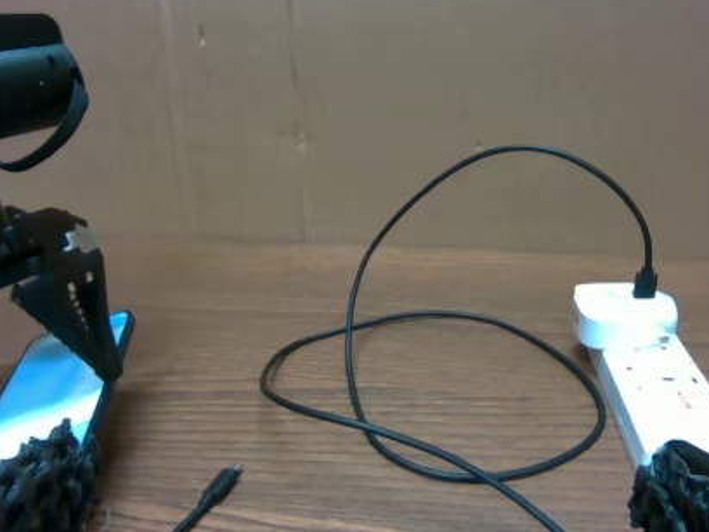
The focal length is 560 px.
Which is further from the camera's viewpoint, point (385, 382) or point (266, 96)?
point (266, 96)

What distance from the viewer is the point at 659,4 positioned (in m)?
0.491

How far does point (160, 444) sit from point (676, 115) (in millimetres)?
531

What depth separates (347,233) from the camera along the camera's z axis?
0.643 m

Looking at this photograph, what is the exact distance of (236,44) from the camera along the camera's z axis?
58.3cm

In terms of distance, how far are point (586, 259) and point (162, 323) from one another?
0.425m

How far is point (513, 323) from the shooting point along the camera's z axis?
0.475 meters

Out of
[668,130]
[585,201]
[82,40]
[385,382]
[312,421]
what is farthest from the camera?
[82,40]

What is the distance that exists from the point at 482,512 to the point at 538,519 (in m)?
0.030

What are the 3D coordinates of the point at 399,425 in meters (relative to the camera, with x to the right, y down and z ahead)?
(0.030, 0.105, 0.370)

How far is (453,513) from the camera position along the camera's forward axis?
12.00 inches

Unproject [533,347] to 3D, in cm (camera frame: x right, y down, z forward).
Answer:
(14.2, 6.5, 44.1)

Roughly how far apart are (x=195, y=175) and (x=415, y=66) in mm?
278

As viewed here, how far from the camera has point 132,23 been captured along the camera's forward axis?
59.5 centimetres

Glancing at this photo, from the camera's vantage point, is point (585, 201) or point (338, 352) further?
point (585, 201)

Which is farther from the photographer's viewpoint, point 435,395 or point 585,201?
point 585,201

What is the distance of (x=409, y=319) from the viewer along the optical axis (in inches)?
19.31

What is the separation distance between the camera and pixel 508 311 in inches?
19.43

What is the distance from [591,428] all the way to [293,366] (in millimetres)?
216

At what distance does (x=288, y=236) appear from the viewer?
0.659 meters

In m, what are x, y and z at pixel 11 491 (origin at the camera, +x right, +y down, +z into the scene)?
(-0.045, 0.029, 0.075)

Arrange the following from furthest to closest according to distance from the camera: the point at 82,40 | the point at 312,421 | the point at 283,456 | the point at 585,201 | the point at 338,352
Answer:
the point at 82,40, the point at 585,201, the point at 338,352, the point at 312,421, the point at 283,456

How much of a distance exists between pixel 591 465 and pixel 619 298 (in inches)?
5.52
